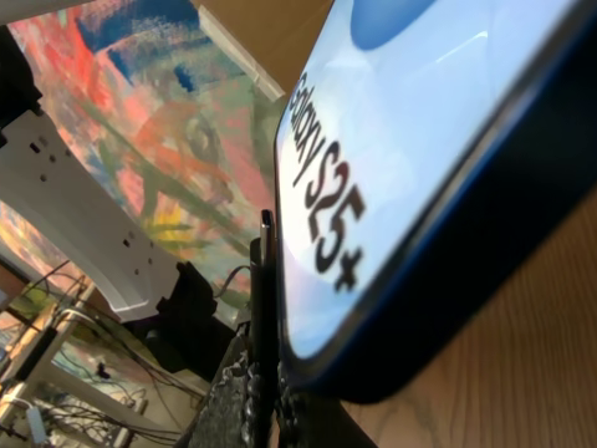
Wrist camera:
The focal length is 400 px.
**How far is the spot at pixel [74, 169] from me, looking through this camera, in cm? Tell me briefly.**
I'd say 30.8cm.

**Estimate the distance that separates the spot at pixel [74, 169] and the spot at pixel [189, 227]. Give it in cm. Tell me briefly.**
About 92.6cm apart.

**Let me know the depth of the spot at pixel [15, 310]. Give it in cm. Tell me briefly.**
That's 192.4cm.

